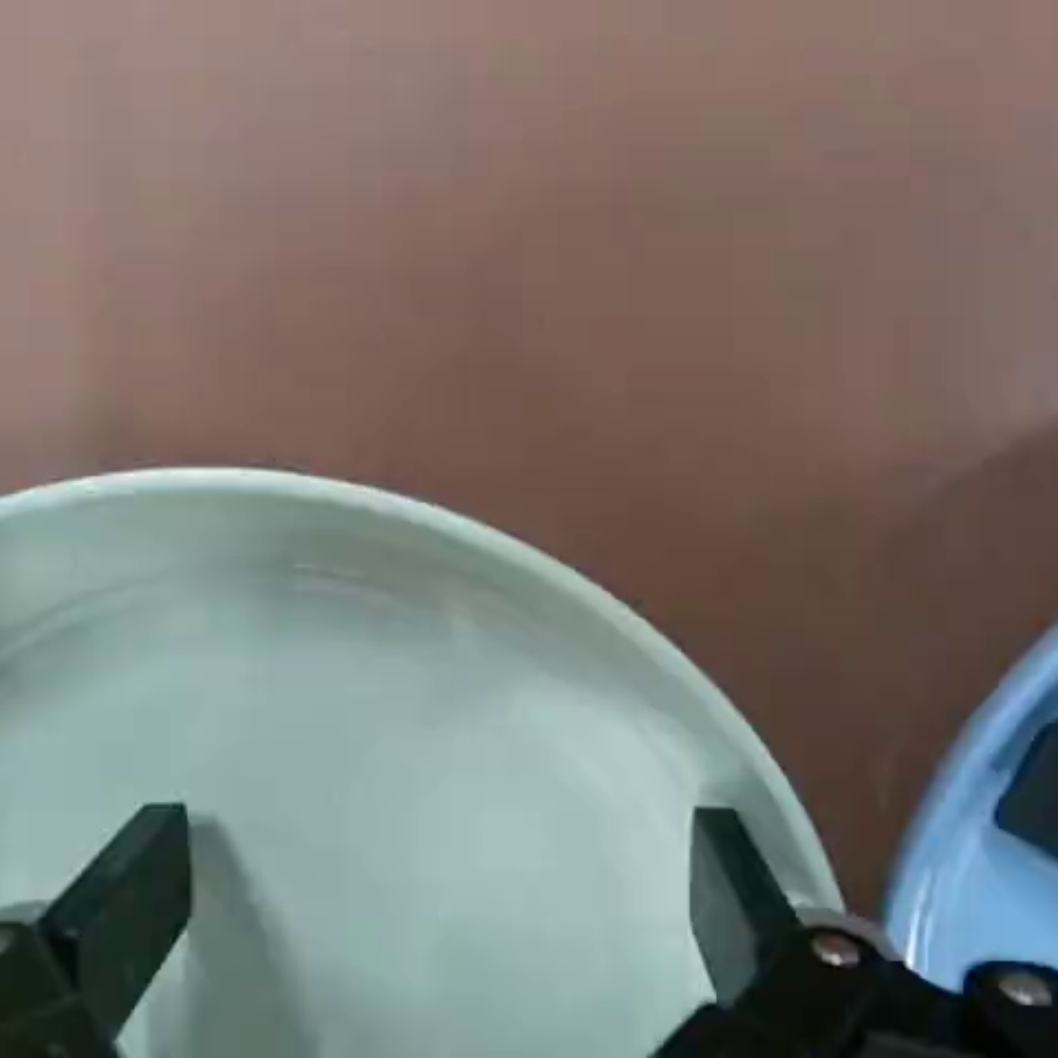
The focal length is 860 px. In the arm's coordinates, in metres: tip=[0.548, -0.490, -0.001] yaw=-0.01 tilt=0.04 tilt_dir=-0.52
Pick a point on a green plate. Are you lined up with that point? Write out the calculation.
Green plate: at (333, 708)
Where the gripper would land: (445, 818)
Error right in the picture ≈ -0.018 m
Error up in the picture ≈ 0.024 m
Picture right, in the arm's axes = (cos(yaw), sin(yaw)) = (cos(-0.01), sin(-0.01)) = (1.000, -0.010)
Picture up, in the arm's axes = (-sin(yaw), cos(yaw)) = (0.010, 1.000)
Move = error right · picture right + error up · picture up = -0.018 · (1.000, -0.010) + 0.024 · (0.010, 1.000) = (-0.018, 0.024) m
Target = tip + move = (0.548, -0.490) + (-0.018, 0.024) = (0.530, -0.466) m
Length of the move = √((-0.018)² + 0.024²) = 0.030 m
Lined up (within 0.02 m)? 0.030 ≥ 0.02, so no
